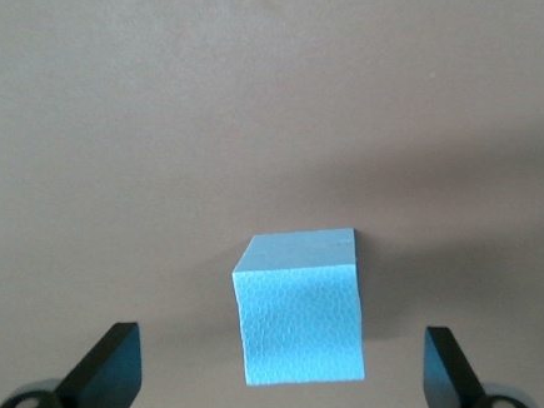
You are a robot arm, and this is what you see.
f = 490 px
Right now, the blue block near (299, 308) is 6.0 cm from the gripper tips.
